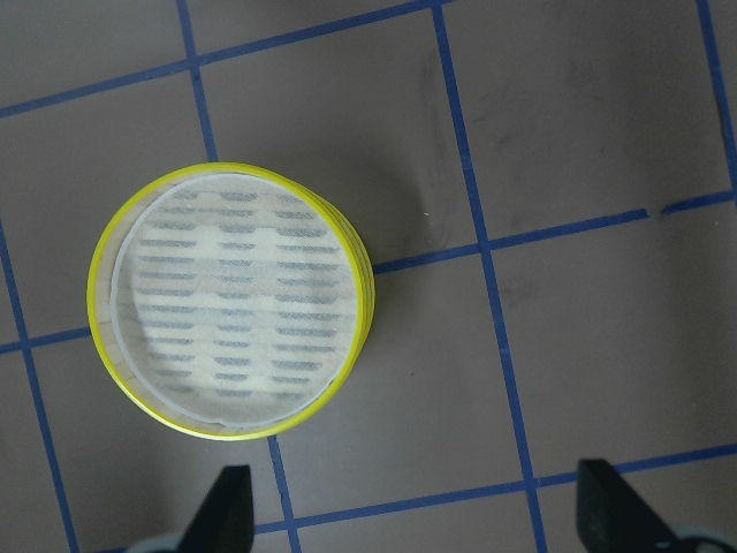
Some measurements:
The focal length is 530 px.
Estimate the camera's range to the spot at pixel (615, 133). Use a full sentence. Measured from the camera, the spot at pixel (615, 133) is 49.4cm away.
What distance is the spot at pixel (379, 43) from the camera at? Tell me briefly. The spot at pixel (379, 43) sits 50.5cm from the camera.
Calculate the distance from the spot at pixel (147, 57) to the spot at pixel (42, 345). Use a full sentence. The actual distance between the spot at pixel (147, 57) and the spot at pixel (42, 345) is close to 31.4cm.
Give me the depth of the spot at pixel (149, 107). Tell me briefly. The depth of the spot at pixel (149, 107) is 52.6cm.
